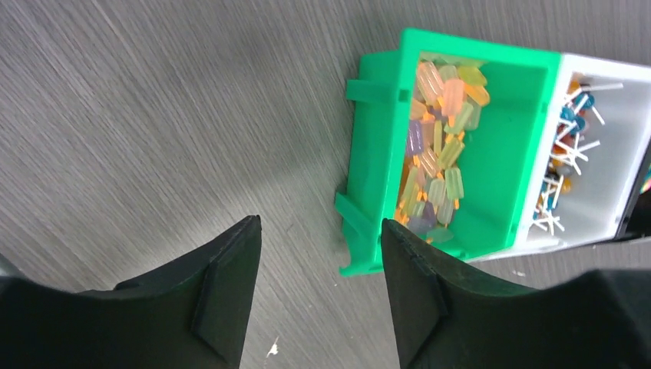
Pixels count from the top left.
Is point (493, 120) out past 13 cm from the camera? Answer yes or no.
yes
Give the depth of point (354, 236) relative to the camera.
It's about 25.3 cm away.
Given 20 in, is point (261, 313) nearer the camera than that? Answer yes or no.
yes
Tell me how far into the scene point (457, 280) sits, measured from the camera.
8.1 cm from the camera.
